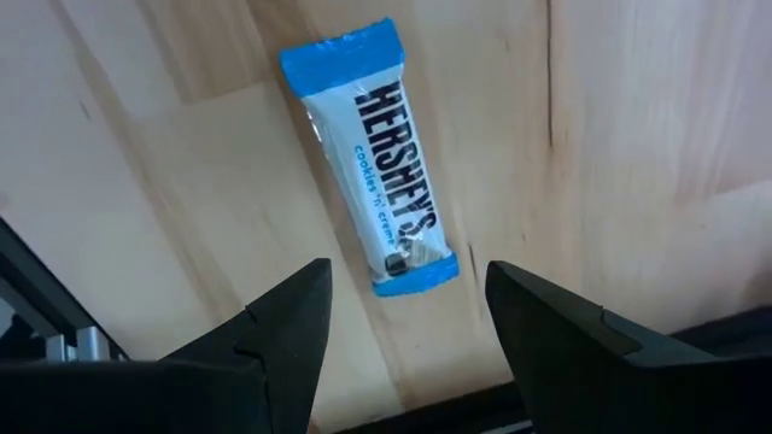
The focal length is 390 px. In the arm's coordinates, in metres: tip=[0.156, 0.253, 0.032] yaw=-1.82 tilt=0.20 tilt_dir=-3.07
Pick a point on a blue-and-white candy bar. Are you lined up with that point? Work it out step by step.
Blue-and-white candy bar: at (375, 169)
Going straight down, the gripper lands at: (410, 225)
Offset right in the picture ≈ -0.011 m
Offset up in the picture ≈ 0.021 m
Picture right, in the arm's axes = (cos(yaw), sin(yaw)) = (cos(-1.82), sin(-1.82)) = (-0.247, -0.969)
Picture up, in the arm's axes = (-sin(yaw), cos(yaw)) = (0.969, -0.247)
Move = offset right × picture right + offset up × picture up = -0.011 × (-0.247, -0.969) + 0.021 × (0.969, -0.247) = (0.023, 0.005) m
Goal = tip + move = (0.156, 0.253) + (0.023, 0.005) = (0.179, 0.258) m
Length of the move = √(0.023² + 0.005²) = 0.024 m
Lined up (within 0.02 m)? 0.024 ≥ 0.02, so no
